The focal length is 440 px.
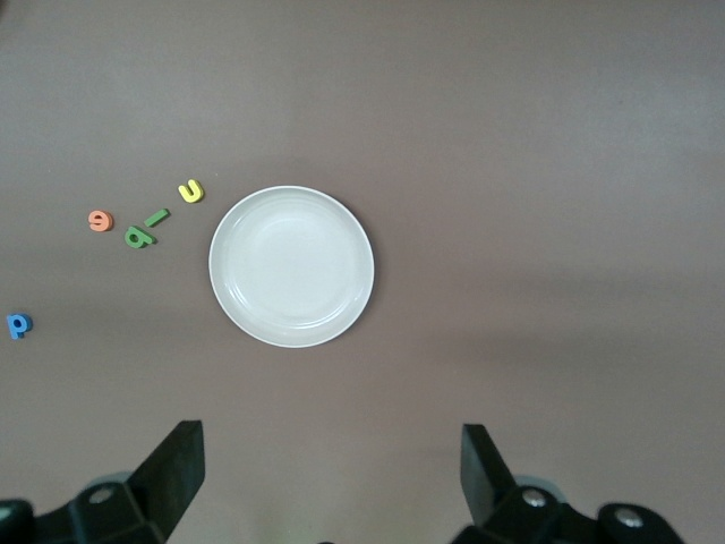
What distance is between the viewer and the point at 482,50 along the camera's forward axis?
1.595 feet

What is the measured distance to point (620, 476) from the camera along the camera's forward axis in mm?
599

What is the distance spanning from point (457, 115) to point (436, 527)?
565 mm

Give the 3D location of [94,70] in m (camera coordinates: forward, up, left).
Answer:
(0.506, 0.237, 0.316)

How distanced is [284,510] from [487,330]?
15.49 inches

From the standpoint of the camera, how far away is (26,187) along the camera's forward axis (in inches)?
21.24

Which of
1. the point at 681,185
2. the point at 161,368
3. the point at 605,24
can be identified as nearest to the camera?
the point at 605,24

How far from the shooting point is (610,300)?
0.54m

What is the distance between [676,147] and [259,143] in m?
0.48

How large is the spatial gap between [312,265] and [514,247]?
249 millimetres

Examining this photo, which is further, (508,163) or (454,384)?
(454,384)

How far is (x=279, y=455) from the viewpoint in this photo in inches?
24.14

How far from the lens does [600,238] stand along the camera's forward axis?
1.732 ft

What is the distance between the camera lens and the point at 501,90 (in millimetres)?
494

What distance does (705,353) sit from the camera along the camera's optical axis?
55.5 centimetres

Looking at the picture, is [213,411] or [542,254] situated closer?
[542,254]

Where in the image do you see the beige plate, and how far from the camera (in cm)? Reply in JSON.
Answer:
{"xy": [291, 265], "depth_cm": 54.5}

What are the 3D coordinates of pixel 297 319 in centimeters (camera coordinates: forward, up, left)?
(55.9, -5.8, 8.7)
